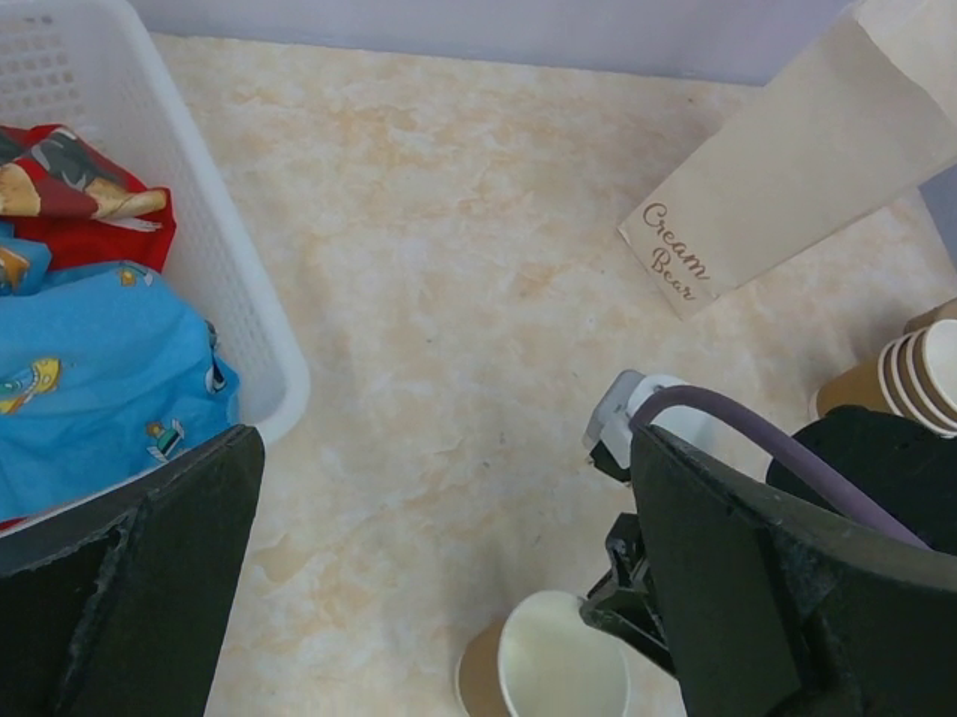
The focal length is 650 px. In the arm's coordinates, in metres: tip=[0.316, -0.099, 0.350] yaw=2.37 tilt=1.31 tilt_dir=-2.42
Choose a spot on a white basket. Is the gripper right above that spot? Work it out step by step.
White basket: at (234, 299)
Spot straight below the gripper: (317, 580)
Error right in the picture ≈ -0.075 m
Error up in the picture ≈ 0.163 m
Picture right, in the arm's axes = (cos(yaw), sin(yaw)) = (cos(2.37), sin(2.37)) = (-0.717, 0.697)
Picture up, in the arm's axes = (-sin(yaw), cos(yaw)) = (-0.697, -0.717)
Move = error right · picture right + error up · picture up = -0.075 · (-0.717, 0.697) + 0.163 · (-0.697, -0.717) = (-0.060, -0.169) m
Goal = tip + move = (0.316, -0.099) + (-0.060, -0.169) = (0.256, -0.268) m
Length of the move = √((-0.060)² + (-0.169)²) = 0.179 m
Lined up (within 0.02 m)? 0.179 ≥ 0.02, so no
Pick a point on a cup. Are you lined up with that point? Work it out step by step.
Cup: at (543, 657)
Spot straight below the gripper: (317, 580)
Error right in the picture ≈ 0.142 m
Error up in the picture ≈ -0.049 m
Picture right, in the arm's axes = (cos(yaw), sin(yaw)) = (cos(2.37), sin(2.37)) = (-0.717, 0.697)
Picture up, in the arm's axes = (-sin(yaw), cos(yaw)) = (-0.697, -0.717)
Move = error right · picture right + error up · picture up = 0.142 · (-0.717, 0.697) + (-0.049) · (-0.697, -0.717) = (-0.068, 0.134) m
Goal = tip + move = (0.316, -0.099) + (-0.068, 0.134) = (0.248, 0.035) m
Length of the move = √((-0.068)² + 0.134²) = 0.150 m
Lined up (within 0.02 m)? 0.150 ≥ 0.02, so no
